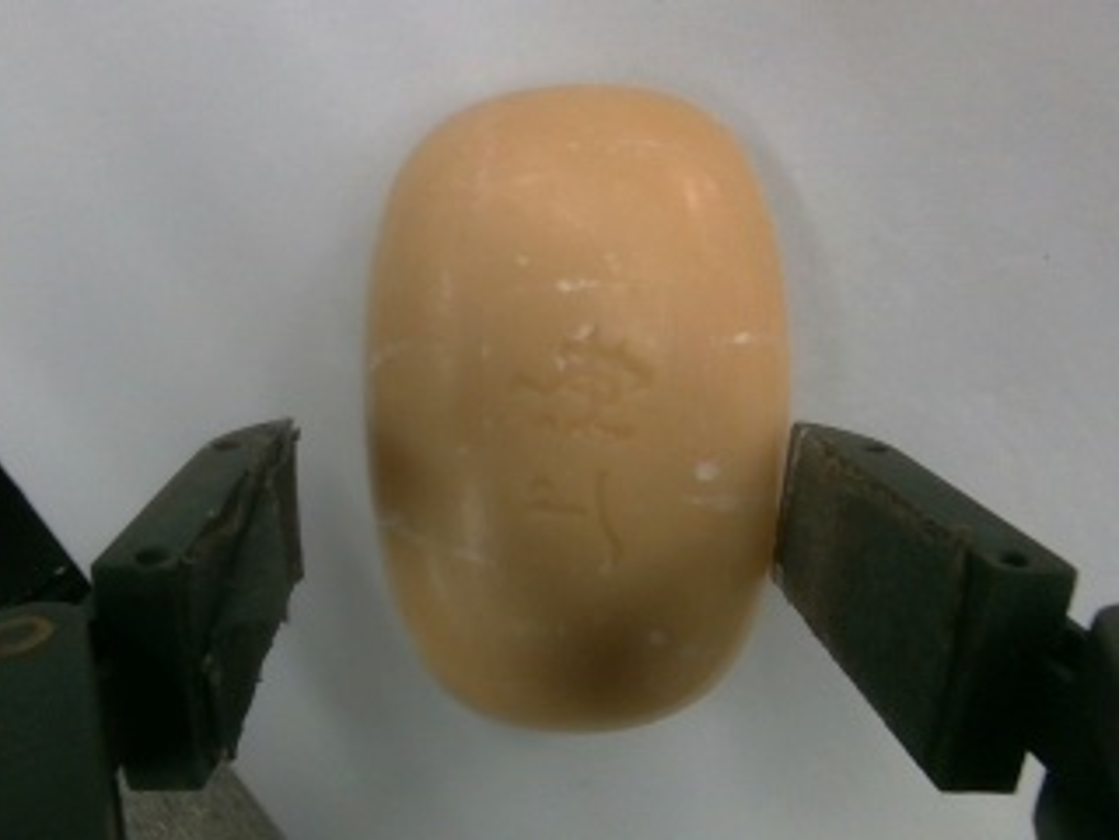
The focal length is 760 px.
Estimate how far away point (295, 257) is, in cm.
11.7
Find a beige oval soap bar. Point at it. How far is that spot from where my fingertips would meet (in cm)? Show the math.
Where the fingertips would meet: pixel (527, 463), depth ≈ 11.2 cm
Beige oval soap bar: pixel (578, 351), depth ≈ 9.5 cm
Ahead = object depth - fingertip depth = 9.5 - 11.2 = -1.7 cm
Right of the fingertips ≈ 0.5 cm
Down from the fingertips ≈ -1.5 cm
Total distance = √(ahead² + right² + down²) = √((-1.7)² + 0.5² + (-1.5)²) = 2.3 cm
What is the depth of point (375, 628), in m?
0.13
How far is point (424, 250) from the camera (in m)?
0.10
